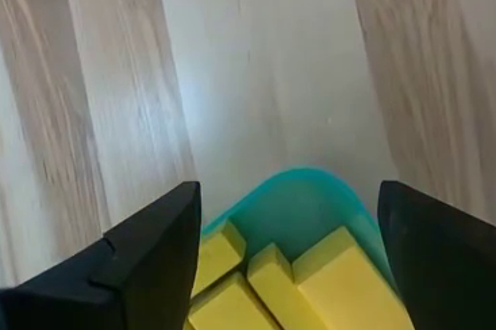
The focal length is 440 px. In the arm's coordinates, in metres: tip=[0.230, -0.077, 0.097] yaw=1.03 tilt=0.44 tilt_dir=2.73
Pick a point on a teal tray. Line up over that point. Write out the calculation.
Teal tray: pixel (303, 203)
Going straight down, the gripper lands at: (286, 184)
Gap right in the image ≈ 0.008 m
Gap up in the image ≈ -0.009 m
Image right, in the arm's axes = (cos(yaw), sin(yaw)) = (cos(1.03), sin(1.03)) = (0.515, 0.857)
Image up, in the arm's axes = (-sin(yaw), cos(yaw)) = (-0.857, 0.515)
Move = gap right × image right + gap up × image up = 0.008 × (0.515, 0.857) + (-0.009) × (-0.857, 0.515) = (0.012, 0.002) m
Goal = tip + move = (0.230, -0.077) + (0.012, 0.002) = (0.242, -0.075) m
Length of the move = √(0.012² + 0.002²) = 0.012 m
Lined up to begin with (within 0.02 m)? 0.012 < 0.02, so yes
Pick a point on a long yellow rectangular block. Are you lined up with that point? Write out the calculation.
Long yellow rectangular block: pixel (269, 271)
Going straight down, the gripper lands at: (286, 184)
Gap right in the image ≈ -0.008 m
Gap up in the image ≈ -0.034 m
Image right, in the arm's axes = (cos(yaw), sin(yaw)) = (cos(1.03), sin(1.03)) = (0.515, 0.857)
Image up, in the arm's axes = (-sin(yaw), cos(yaw)) = (-0.857, 0.515)
Move = gap right × image right + gap up × image up = -0.008 × (0.515, 0.857) + (-0.034) × (-0.857, 0.515) = (0.025, -0.024) m
Goal = tip + move = (0.230, -0.077) + (0.025, -0.024) = (0.255, -0.101) m
Length of the move = √(0.025² + (-0.024)²) = 0.035 m
Lined up (within 0.02 m)? 0.035 ≥ 0.02, so no
